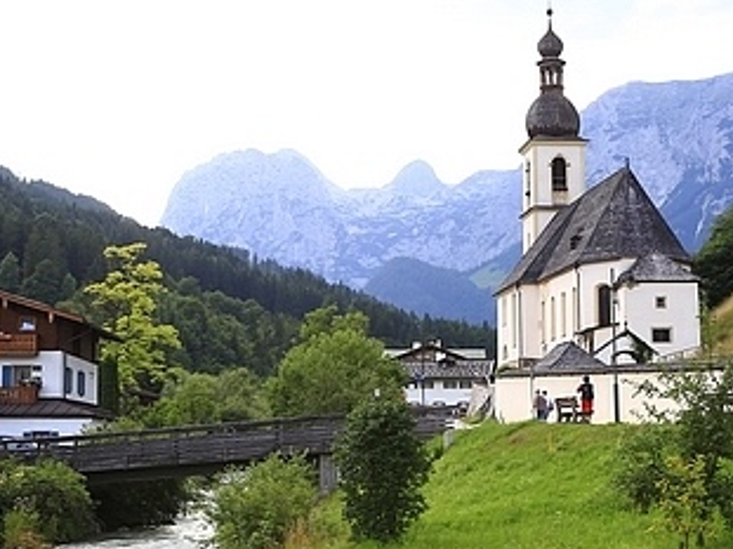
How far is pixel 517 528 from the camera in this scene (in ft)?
74.0

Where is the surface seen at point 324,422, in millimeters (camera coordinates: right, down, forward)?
(-1418, 4924, 43530)

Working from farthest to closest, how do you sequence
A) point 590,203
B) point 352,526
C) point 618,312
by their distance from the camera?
point 590,203 → point 618,312 → point 352,526

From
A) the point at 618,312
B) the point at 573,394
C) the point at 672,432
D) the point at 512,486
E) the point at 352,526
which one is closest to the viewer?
the point at 672,432

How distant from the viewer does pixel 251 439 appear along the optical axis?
43.6 meters

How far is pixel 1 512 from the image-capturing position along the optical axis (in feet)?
137

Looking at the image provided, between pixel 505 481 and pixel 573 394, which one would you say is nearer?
pixel 505 481

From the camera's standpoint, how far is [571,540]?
20467mm

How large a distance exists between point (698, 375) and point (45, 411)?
4239 cm

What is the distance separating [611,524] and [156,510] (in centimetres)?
3456

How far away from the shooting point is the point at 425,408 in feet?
182

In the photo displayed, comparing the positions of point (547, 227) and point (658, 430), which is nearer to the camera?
point (658, 430)

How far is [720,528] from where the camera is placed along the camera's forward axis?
63.4ft

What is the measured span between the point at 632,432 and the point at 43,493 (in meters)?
27.5

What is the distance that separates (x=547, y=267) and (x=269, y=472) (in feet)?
148

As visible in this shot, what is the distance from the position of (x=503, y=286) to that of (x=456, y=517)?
180ft

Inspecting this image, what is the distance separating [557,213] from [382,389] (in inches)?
2171

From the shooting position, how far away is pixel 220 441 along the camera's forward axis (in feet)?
143

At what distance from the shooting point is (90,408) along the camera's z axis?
6030 cm

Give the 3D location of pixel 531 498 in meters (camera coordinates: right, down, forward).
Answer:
(3.21, 4.37, 25.82)

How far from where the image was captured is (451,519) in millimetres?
24876

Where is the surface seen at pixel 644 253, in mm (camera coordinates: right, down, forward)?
(12416, -956, 59252)

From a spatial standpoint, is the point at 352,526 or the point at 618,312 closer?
the point at 352,526
